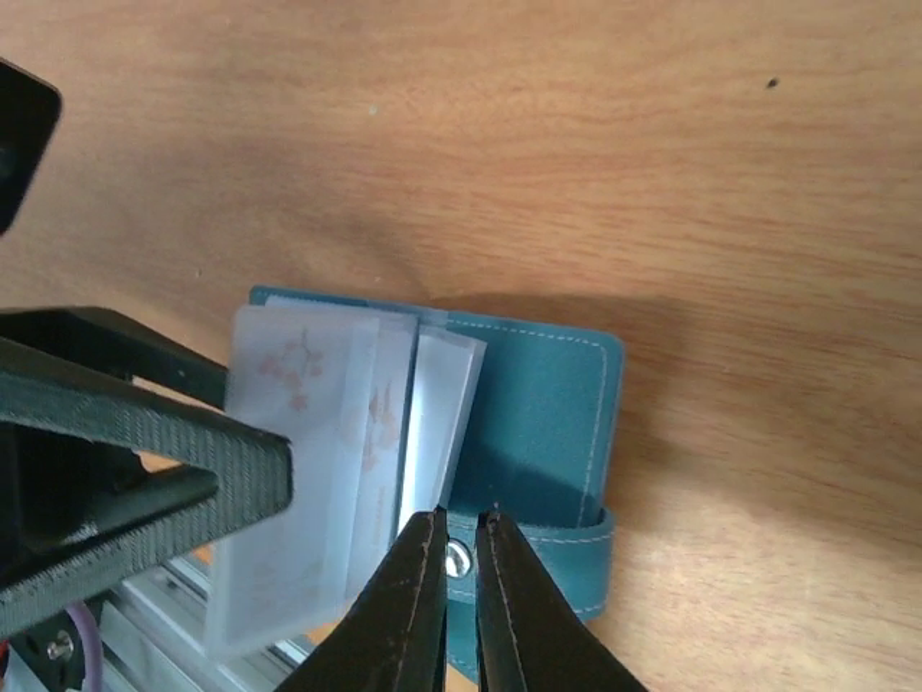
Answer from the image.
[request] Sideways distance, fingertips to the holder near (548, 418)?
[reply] Relative to the jaws, the side-to-side position of the holder near (548, 418) is 0.9 in right.
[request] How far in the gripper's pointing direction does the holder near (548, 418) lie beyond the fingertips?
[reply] Ignoring sideways offset, the holder near (548, 418) is ahead of the fingertips along the gripper's axis by 1.9 in.
